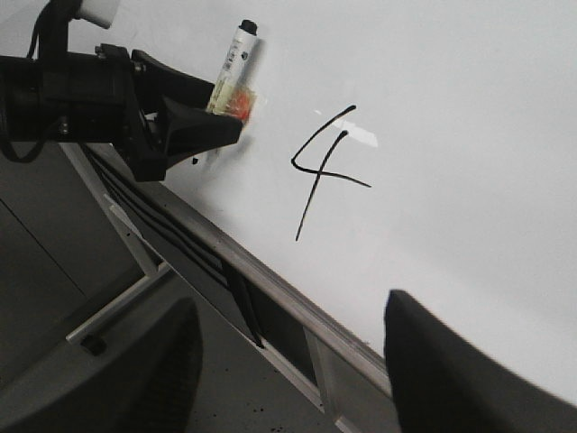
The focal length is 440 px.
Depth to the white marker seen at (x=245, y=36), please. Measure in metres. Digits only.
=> 0.348
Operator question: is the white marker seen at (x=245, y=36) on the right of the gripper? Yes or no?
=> no
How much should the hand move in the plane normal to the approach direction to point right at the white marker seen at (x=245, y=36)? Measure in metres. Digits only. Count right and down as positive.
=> (-0.033, -0.074)
